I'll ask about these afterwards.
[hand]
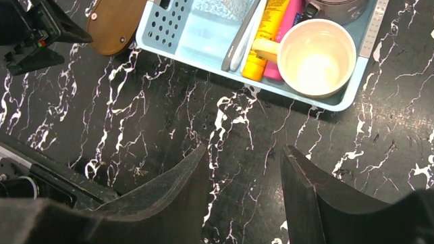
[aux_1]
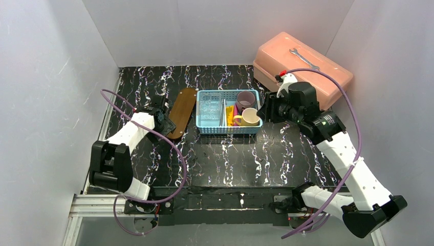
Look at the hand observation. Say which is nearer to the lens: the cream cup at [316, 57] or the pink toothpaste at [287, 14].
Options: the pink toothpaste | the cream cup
the cream cup
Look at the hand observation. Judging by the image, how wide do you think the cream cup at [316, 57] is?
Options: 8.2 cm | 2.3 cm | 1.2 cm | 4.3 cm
8.2 cm
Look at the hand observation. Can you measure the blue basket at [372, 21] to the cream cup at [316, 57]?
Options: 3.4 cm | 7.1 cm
7.1 cm
